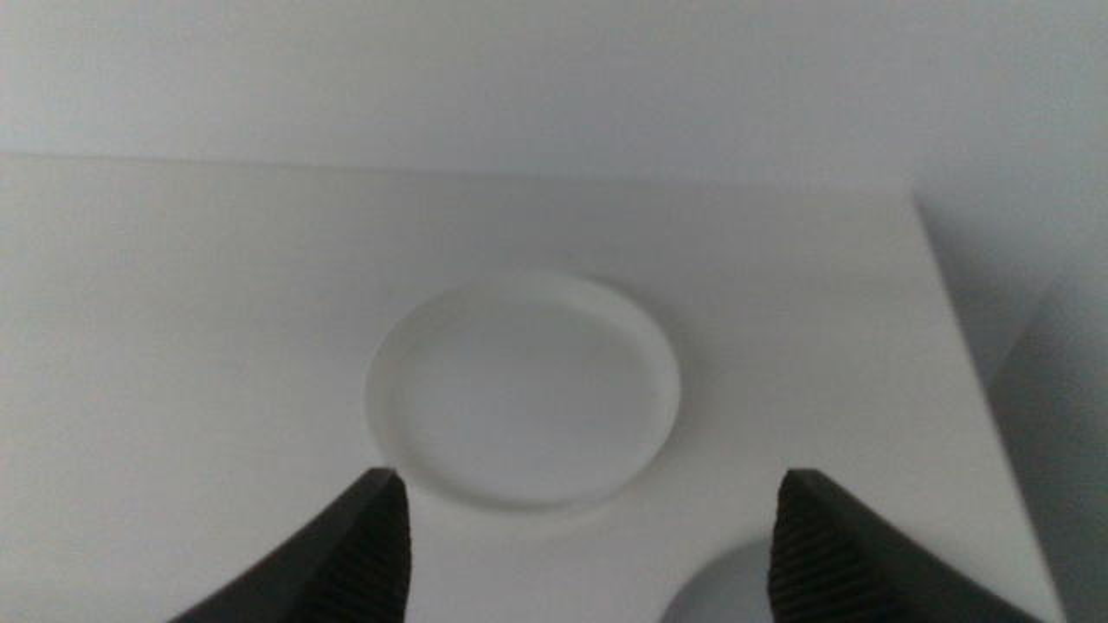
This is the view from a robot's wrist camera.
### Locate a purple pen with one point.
not in the image

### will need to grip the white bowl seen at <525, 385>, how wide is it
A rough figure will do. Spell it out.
eighteen centimetres

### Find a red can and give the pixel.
no red can visible

